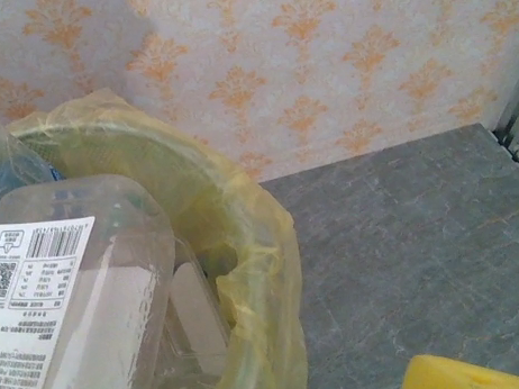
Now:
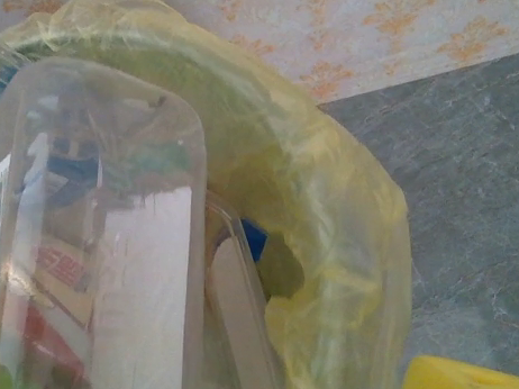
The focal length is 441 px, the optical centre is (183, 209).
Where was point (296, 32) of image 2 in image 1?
[225, 129]
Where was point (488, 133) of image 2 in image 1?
[379, 206]
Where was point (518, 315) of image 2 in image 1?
[413, 350]
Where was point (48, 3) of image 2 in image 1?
[24, 107]
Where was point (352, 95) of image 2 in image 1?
[274, 177]
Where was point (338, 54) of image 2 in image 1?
[260, 146]
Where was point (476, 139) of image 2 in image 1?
[371, 212]
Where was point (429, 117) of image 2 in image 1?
[335, 195]
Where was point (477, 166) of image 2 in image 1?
[374, 233]
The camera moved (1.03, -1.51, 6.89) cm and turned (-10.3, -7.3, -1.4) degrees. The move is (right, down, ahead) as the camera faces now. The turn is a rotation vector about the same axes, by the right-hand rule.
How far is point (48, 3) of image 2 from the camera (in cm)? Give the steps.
Match in image 1: (24, 107)
Lens distortion: small
With the camera's turn undone = (24, 107) rotated by (10.3, 7.3, 1.4) degrees = (81, 21)
Shift in x = 81 - 48 = 33 px
Pixels from centre = 81 - 183 = -102 px
Depth = (focal length × move right - pixels from centre × move ahead) / shift = (441 × 1.03 - (-102) × 6.89) / 33 = (454.23 - (-702.78)) / 33 = 1157.01 / 33 = 35.1 cm
